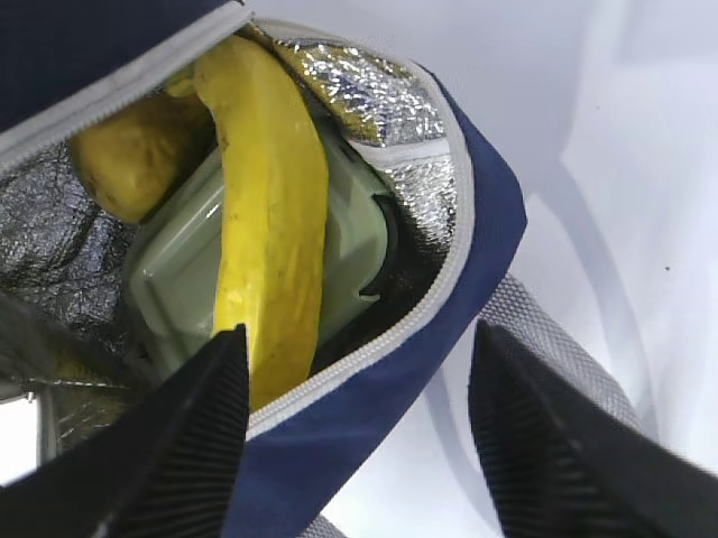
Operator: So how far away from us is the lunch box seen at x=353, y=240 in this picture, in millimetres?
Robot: It's roughly 223 millimetres from the lens.
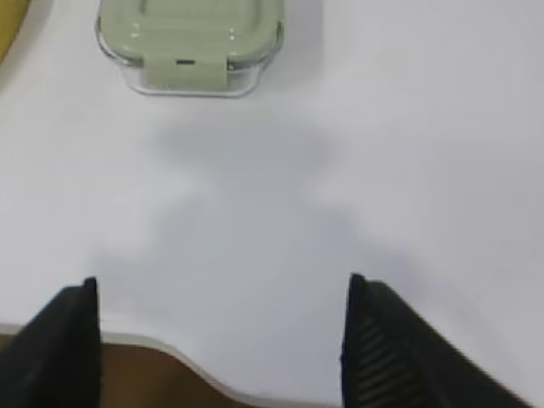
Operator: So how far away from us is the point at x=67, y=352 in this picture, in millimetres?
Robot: It's roughly 97 millimetres from the lens.
